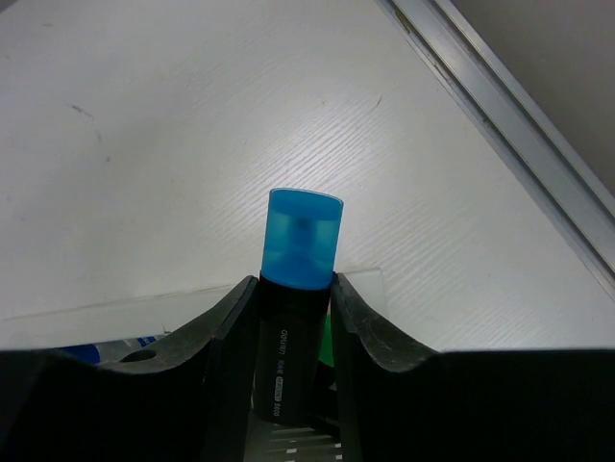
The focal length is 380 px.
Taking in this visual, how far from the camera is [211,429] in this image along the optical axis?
68mm

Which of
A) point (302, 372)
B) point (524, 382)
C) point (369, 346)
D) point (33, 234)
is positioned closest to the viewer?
point (524, 382)

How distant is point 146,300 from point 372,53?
0.851 ft

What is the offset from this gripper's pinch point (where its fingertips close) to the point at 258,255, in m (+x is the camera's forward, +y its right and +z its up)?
(0.155, -0.035, 0.002)

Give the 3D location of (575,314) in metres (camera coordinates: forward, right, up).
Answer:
(0.290, 0.205, -0.062)

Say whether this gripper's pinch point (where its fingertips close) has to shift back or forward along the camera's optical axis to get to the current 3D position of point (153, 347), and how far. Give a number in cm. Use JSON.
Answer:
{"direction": "back", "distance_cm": 6.9}

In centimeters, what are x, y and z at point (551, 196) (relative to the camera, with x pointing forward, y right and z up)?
(30.4, 19.5, 3.0)

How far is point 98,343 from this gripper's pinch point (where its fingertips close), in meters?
0.10

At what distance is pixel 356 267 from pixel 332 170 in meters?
0.08

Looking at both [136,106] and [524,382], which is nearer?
[524,382]

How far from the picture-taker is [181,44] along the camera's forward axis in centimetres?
32.1

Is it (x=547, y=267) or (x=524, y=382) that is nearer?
(x=524, y=382)

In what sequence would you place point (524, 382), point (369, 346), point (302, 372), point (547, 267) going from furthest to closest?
point (547, 267) → point (302, 372) → point (369, 346) → point (524, 382)

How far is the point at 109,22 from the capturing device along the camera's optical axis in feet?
1.07

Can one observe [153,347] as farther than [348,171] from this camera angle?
No

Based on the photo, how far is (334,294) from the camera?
0.398 feet

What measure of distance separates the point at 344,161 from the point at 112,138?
0.640 feet

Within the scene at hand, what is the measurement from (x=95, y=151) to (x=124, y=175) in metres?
0.03

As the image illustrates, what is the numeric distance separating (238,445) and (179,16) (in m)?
0.34

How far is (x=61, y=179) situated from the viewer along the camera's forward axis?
31.7 centimetres

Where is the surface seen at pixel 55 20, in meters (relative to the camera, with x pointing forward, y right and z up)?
(0.329, -0.223, 0.186)

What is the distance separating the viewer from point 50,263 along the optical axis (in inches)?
12.26

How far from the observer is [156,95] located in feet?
1.04

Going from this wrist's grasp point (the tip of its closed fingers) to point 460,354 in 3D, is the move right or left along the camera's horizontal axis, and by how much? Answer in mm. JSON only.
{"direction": "right", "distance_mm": 19}

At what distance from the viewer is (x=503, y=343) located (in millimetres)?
291

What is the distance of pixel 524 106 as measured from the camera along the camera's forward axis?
0.31 meters

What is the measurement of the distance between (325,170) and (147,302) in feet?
0.58
